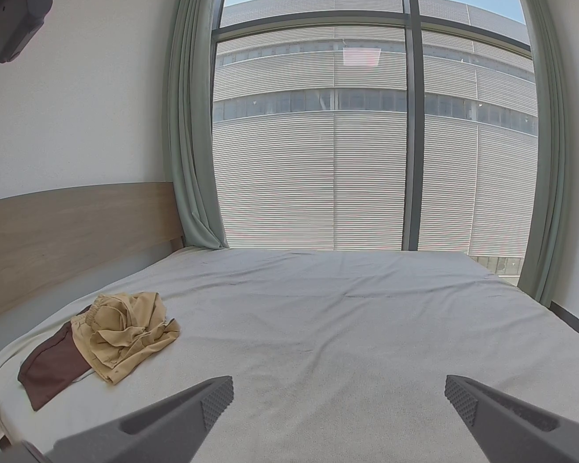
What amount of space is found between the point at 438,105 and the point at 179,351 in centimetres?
177.2

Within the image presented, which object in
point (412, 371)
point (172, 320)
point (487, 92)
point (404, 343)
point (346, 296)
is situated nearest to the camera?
point (412, 371)

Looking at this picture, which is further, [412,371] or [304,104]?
[304,104]

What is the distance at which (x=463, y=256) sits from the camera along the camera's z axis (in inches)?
44.78

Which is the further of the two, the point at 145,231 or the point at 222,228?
the point at 222,228

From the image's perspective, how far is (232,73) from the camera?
153.2 centimetres

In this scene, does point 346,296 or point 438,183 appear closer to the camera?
point 346,296

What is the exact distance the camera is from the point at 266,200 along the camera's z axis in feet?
5.268

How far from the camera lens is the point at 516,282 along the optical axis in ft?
3.742

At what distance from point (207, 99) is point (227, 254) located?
3.420 feet

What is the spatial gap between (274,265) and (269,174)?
2.253ft

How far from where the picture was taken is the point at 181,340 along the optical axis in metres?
0.571

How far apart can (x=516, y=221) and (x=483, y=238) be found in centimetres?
29.6

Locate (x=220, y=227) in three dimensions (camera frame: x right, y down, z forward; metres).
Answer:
(-0.479, -0.033, 1.603)

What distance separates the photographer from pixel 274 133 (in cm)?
153.1

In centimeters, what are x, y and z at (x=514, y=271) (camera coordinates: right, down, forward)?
(162.1, 24.0, 113.9)

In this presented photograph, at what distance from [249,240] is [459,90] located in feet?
5.819

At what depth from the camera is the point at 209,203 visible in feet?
5.131

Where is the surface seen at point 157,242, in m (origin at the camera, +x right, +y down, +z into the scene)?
(-0.862, 0.049, 1.426)

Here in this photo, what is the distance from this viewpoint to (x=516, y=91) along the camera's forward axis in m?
0.984

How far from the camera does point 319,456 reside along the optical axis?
0.236m

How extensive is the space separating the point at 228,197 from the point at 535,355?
1776mm

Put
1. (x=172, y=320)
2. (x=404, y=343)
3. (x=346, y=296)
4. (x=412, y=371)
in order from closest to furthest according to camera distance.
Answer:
(x=412, y=371) < (x=404, y=343) < (x=172, y=320) < (x=346, y=296)
